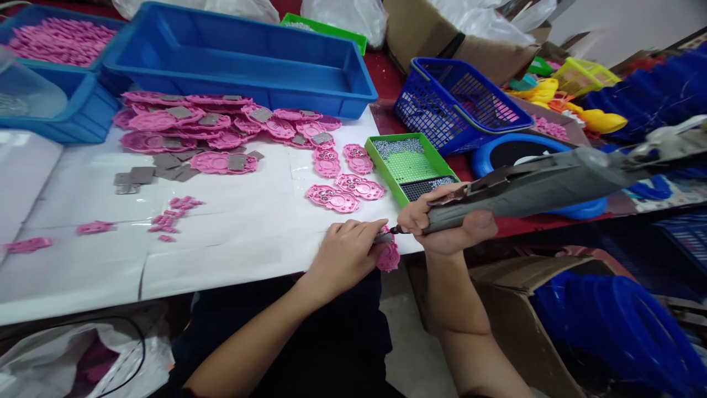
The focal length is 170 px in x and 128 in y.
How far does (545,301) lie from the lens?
51.8cm

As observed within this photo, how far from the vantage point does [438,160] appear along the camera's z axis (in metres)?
0.381

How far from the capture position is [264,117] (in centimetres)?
31.7

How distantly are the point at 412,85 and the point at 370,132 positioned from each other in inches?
5.97

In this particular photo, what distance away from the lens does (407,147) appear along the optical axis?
40.2 centimetres

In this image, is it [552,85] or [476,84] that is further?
[552,85]

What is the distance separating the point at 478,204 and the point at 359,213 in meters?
0.195

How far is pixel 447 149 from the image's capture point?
1.268 ft

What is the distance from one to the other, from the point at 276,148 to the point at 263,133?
48 millimetres

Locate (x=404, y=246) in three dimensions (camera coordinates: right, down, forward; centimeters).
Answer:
(10.5, 11.2, 31.4)

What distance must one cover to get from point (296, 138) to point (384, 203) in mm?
240

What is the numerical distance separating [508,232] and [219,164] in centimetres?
61.2

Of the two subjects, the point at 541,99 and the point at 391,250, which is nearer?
the point at 391,250

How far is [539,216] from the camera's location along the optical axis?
1.401ft

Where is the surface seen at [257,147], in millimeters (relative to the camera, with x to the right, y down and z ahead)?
(-167, -130, 330)

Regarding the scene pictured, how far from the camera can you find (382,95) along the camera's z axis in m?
0.500

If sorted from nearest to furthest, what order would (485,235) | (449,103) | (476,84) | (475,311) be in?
(485,235) < (475,311) < (449,103) < (476,84)

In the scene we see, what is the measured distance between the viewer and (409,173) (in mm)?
371

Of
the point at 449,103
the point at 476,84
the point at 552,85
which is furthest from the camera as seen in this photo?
the point at 552,85

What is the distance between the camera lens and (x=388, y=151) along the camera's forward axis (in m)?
0.383

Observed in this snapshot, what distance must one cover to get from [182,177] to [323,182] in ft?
0.733

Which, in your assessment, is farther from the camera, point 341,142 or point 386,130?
point 386,130

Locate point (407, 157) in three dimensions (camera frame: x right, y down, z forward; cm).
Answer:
(13.8, -12.5, 39.1)
